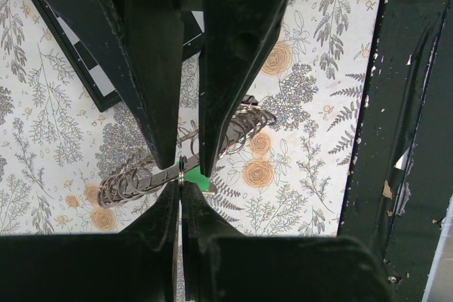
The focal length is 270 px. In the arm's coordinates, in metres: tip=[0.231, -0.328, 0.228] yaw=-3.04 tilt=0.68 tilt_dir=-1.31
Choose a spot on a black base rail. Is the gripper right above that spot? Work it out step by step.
Black base rail: at (405, 125)
Spot straight below the gripper: (208, 136)
Gap right in the image ≈ 0.237 m
Gap up in the image ≈ 0.018 m
Image right, in the arm's axes = (cos(yaw), sin(yaw)) = (cos(-3.04), sin(-3.04)) = (-0.995, -0.101)
Image up, in the arm's axes = (-sin(yaw), cos(yaw)) = (0.101, -0.995)
Move = gap right × image right + gap up × image up = 0.237 × (-0.995, -0.101) + 0.018 × (0.101, -0.995) = (-0.234, -0.042) m
New position = tip + move = (0.231, -0.328) + (-0.234, -0.042) = (-0.003, -0.370) m
Distance to move = √((-0.234)² + (-0.042)²) = 0.238 m
Lined up (within 0.02 m)? 0.238 ≥ 0.02, so no
